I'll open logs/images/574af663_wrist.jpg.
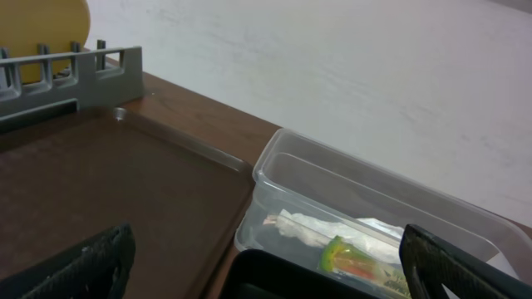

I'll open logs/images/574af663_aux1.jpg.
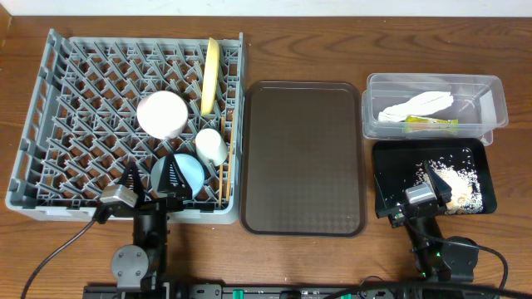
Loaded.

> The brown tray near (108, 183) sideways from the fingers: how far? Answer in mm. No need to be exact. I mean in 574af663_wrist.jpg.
187 mm to the left
